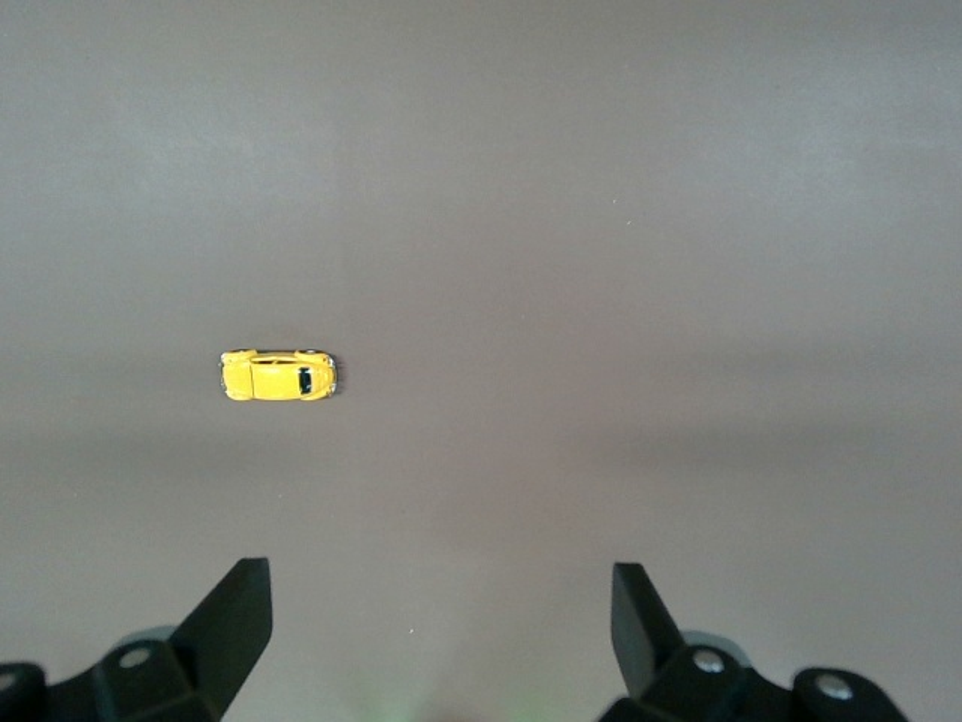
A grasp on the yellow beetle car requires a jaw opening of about 4.5 cm.
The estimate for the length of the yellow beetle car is 10.7 cm.
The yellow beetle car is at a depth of 53.5 cm.
